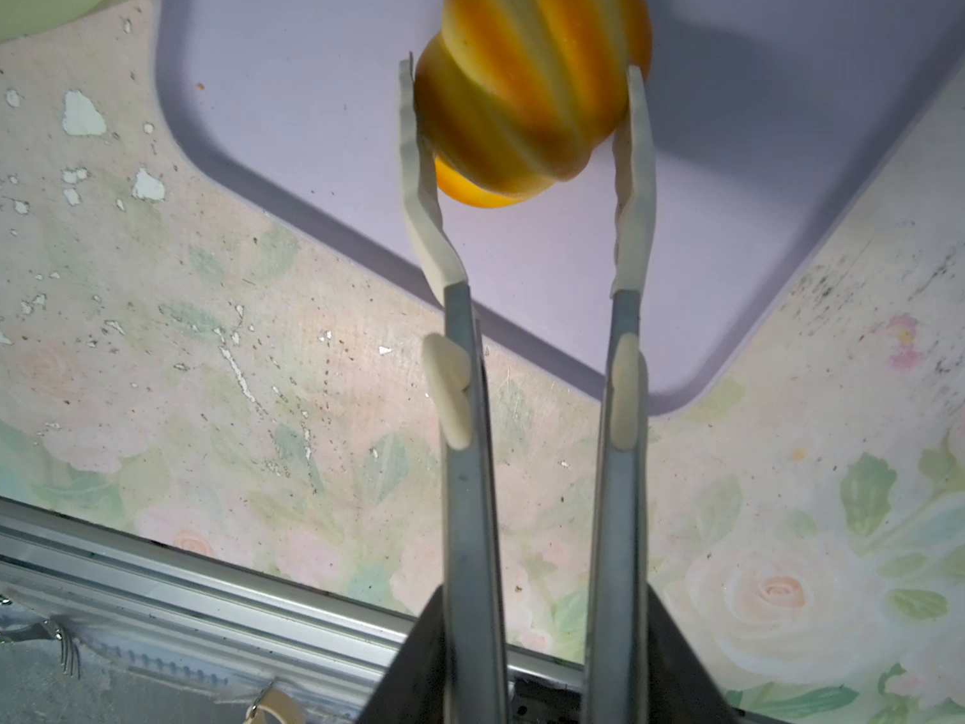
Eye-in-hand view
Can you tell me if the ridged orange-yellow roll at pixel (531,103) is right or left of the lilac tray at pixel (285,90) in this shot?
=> Right
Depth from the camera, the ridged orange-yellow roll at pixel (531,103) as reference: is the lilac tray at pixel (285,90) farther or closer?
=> Farther
